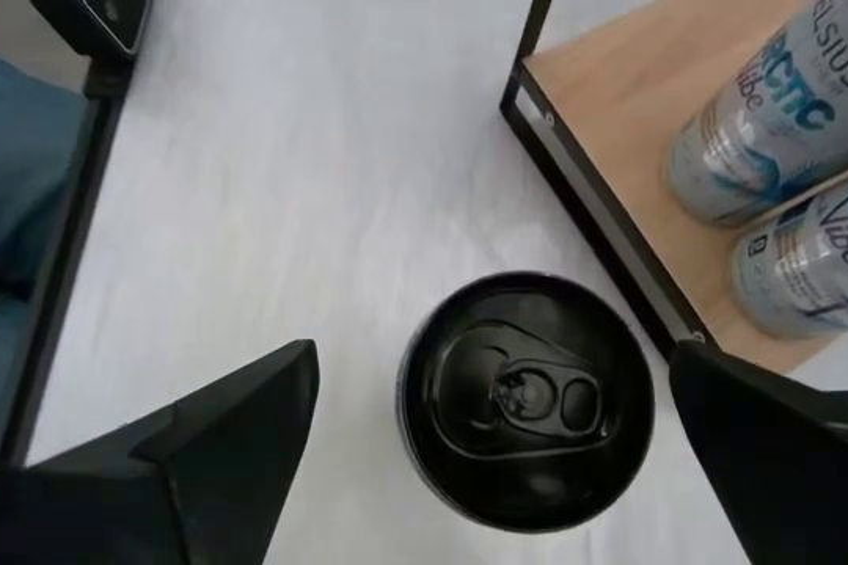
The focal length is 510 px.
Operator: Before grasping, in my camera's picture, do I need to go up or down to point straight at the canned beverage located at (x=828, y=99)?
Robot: up
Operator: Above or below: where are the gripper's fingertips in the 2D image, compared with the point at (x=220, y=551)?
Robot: above
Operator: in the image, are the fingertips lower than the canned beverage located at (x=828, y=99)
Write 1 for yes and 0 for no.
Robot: 1
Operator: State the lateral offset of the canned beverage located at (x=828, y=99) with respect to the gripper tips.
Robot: right: 11.0 centimeters
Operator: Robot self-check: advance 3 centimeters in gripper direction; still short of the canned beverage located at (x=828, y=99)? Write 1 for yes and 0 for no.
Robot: 1
